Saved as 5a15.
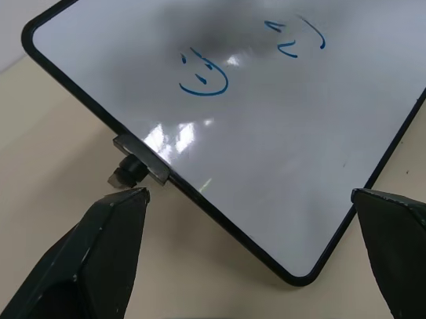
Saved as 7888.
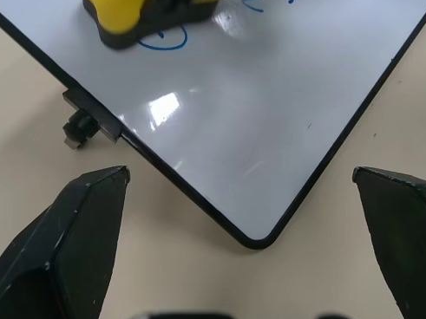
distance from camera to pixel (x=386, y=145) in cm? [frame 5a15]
I'd estimate 18.9 cm.
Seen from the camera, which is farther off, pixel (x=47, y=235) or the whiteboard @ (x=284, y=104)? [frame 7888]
I think the whiteboard @ (x=284, y=104).
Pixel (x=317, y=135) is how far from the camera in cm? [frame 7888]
It's roughly 19.6 cm from the lens.
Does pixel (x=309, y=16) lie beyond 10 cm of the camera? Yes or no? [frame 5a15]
yes
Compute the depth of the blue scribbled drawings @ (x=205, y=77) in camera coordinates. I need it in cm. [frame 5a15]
Its depth is about 17.1 cm.
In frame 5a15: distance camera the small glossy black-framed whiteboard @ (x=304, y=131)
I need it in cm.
Close to 17.7 cm.
